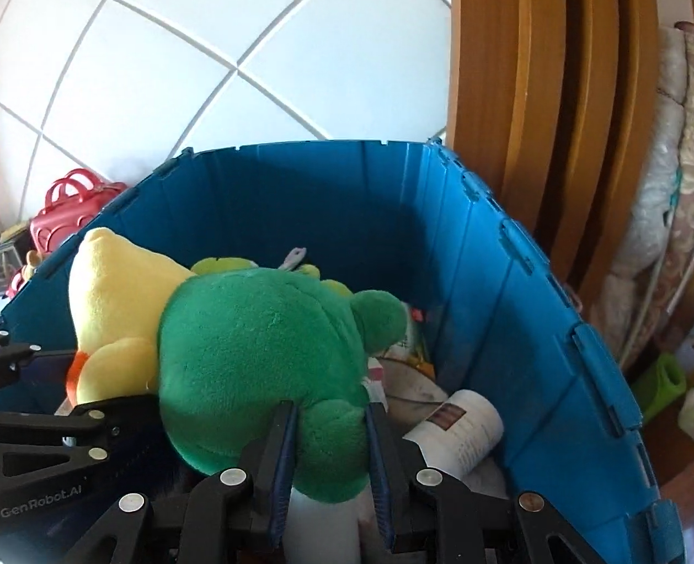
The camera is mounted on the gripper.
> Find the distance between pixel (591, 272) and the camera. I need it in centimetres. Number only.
70.6
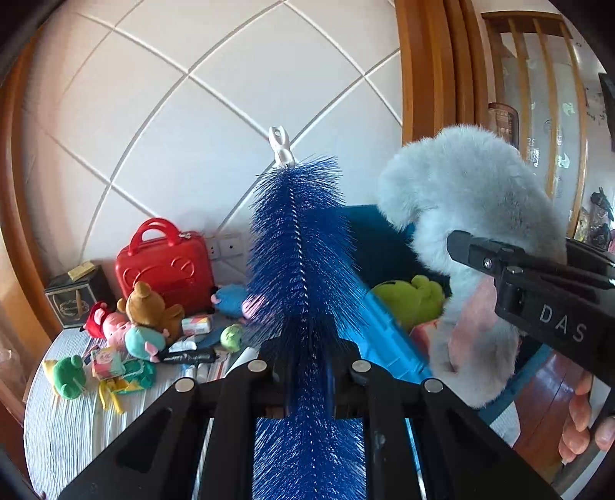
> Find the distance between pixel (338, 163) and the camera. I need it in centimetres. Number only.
76.4
